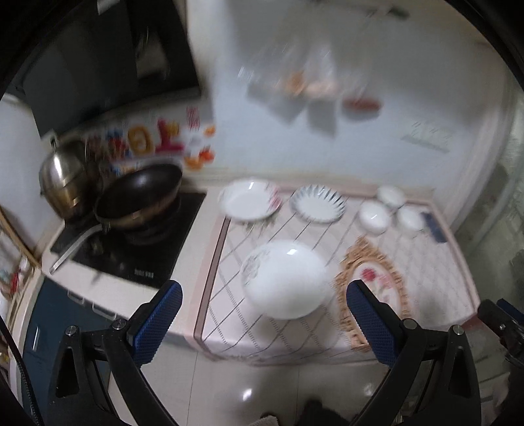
(1) How broad is the blue-striped plate at column 317, row 203, in centimeters?
Solution: 19.5 cm
(2) How broad is the flower-rimmed plate at column 249, row 204, in centimeters?
Solution: 21.1 cm
(3) Which is farther out, the blue-striped plate at column 317, row 203 or the large white plate at column 286, row 278?
Solution: the blue-striped plate
(4) Which of the two, the black wok or the cooktop, is further from the camera?
Solution: the black wok
